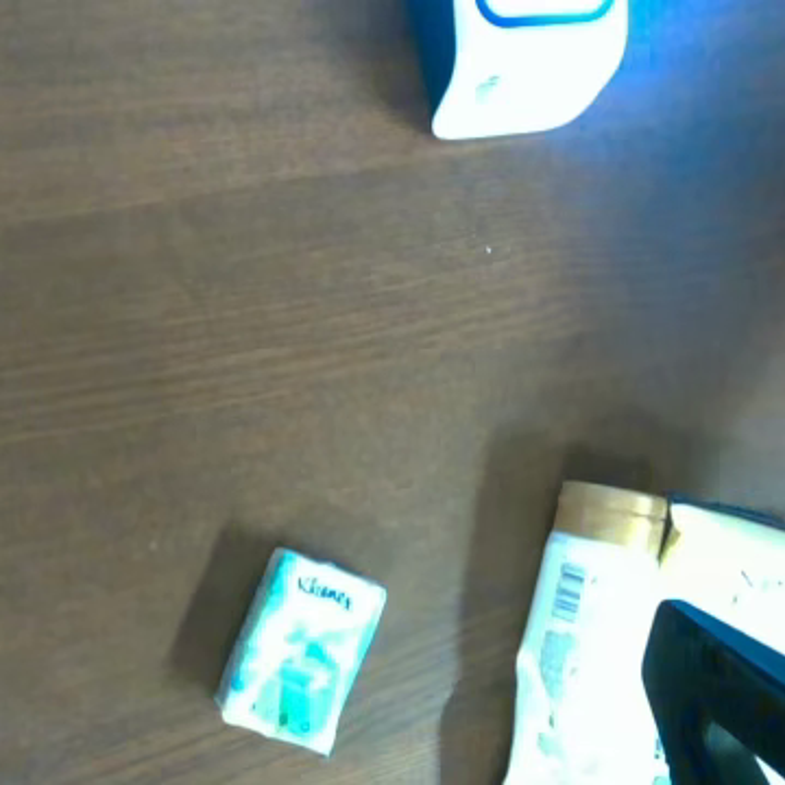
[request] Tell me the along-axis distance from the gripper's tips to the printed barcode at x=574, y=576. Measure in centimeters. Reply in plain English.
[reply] Only counting the approach direction, the printed barcode at x=574, y=576 is forward of the fingertip plane by 19.1 cm.
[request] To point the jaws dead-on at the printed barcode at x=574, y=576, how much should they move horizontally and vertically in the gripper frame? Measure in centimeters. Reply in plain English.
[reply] The in-plane displacement from the gripper axis to the printed barcode at x=574, y=576 amounts to 12.8 cm to the right and 15.1 cm down.
